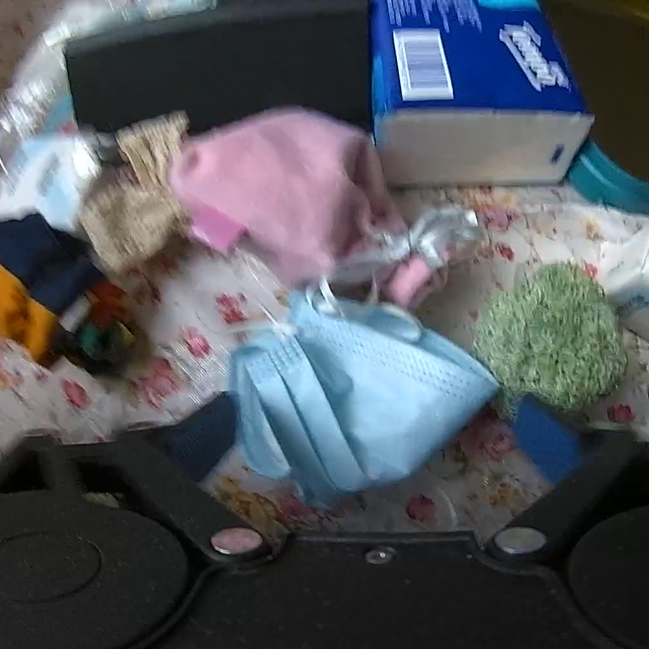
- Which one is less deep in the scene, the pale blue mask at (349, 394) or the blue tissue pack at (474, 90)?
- the pale blue mask
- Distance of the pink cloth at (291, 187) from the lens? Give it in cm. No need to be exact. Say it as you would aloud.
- sixteen centimetres
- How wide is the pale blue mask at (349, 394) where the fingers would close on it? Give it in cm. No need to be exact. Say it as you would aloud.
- seven centimetres
